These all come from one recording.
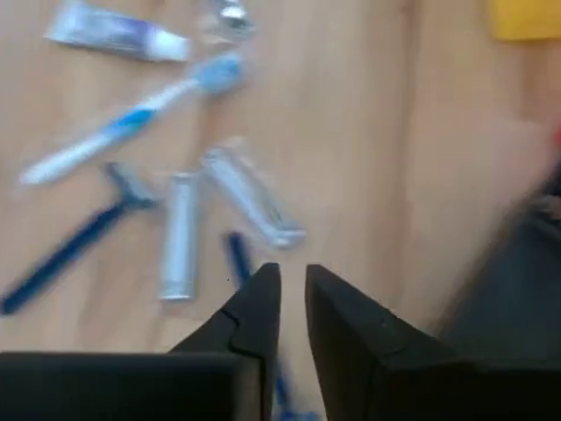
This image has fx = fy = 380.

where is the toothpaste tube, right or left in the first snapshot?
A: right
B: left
B

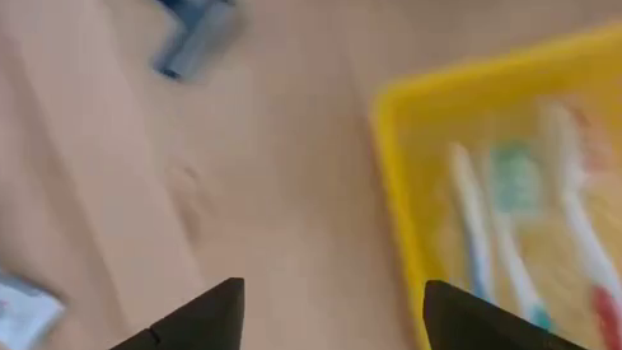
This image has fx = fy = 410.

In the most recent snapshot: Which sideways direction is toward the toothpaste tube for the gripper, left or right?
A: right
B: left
B

